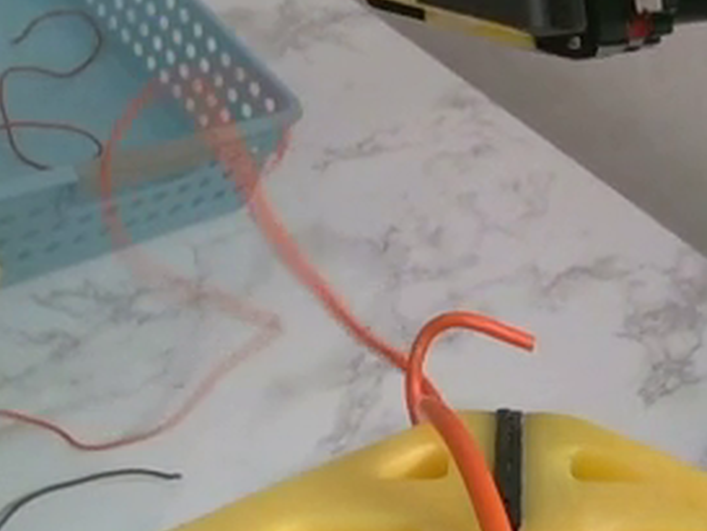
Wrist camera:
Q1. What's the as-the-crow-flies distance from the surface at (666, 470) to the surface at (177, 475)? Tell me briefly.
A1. Somewhere around 43.0 centimetres.

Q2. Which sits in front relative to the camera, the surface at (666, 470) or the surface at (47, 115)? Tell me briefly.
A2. That's the surface at (666, 470).

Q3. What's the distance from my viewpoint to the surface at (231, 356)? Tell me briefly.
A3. I'd say 54.7 centimetres.

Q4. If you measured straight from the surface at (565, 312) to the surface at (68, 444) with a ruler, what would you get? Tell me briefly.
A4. Roughly 31.8 centimetres in a straight line.

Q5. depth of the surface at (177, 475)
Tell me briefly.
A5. Around 48.9 centimetres.

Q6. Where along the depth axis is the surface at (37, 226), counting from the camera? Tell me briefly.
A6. Roughly 50.3 centimetres from the viewpoint.

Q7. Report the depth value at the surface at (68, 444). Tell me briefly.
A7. Depth: 48.4 centimetres.

